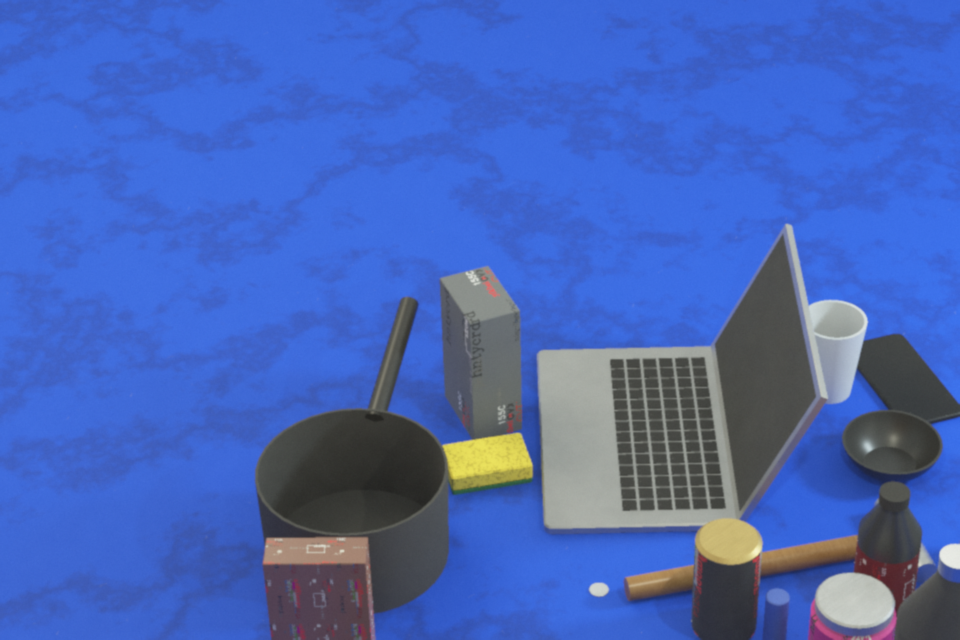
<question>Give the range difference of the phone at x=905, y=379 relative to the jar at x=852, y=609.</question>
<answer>By about 0.44 meters.</answer>
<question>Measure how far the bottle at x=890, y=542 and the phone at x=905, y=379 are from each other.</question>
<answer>roughly 0.42 meters</answer>
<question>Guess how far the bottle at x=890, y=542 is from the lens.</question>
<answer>That's 2.13 meters.</answer>
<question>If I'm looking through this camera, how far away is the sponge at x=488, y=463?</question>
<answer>The depth is 2.38 meters.</answer>
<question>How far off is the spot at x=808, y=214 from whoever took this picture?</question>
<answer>2.80 meters.</answer>
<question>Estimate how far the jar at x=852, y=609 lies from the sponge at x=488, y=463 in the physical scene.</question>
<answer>Roughly 0.48 meters.</answer>
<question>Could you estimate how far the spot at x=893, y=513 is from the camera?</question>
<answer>The camera is 2.12 meters from the spot at x=893, y=513.</answer>
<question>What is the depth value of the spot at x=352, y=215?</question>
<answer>That's 2.82 meters.</answer>
